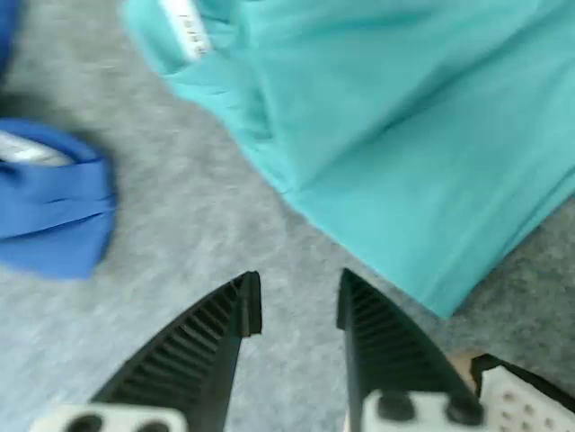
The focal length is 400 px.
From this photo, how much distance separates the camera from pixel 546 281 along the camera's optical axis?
179 millimetres

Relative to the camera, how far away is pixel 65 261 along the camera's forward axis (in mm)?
197

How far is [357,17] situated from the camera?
6.44 inches

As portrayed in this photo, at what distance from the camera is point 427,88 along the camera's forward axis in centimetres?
16.6

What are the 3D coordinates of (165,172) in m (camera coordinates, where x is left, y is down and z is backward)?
(0.057, -0.022, -0.194)

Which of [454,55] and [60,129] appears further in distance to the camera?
[60,129]

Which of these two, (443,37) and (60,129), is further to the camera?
(60,129)

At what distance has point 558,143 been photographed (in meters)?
0.165

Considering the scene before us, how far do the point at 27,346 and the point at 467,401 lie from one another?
0.234 meters

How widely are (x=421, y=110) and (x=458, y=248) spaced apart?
62 mm

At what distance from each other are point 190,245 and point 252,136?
6.2 cm

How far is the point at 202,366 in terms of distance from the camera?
3.57 inches

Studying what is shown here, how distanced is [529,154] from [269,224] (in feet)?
0.371

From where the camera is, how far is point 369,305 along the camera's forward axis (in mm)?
114

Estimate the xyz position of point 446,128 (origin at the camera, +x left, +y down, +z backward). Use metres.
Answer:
(-0.067, -0.037, -0.170)

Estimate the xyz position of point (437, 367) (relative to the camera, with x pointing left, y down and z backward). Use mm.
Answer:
(-33, 33, -89)

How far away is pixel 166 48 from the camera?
0.173 metres

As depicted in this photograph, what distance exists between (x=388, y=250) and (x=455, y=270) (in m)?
0.030

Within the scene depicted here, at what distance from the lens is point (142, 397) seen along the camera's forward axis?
8.2cm

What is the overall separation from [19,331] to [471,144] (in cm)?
25.0
